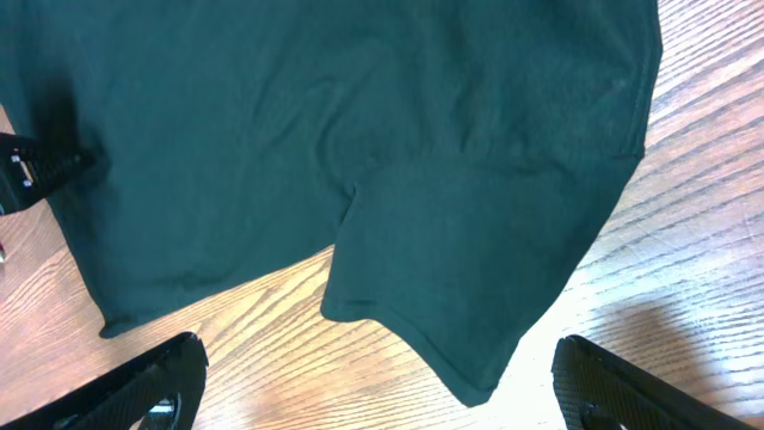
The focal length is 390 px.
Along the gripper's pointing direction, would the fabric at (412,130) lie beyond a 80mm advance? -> yes
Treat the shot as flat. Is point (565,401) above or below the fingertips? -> Point (565,401) appears below the fingertips in the shot.
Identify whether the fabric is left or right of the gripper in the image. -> Going by the photo, right.
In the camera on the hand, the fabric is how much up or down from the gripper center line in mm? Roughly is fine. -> Move 15mm up.
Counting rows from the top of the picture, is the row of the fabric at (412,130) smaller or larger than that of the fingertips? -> The row number is smaller for the fabric at (412,130).
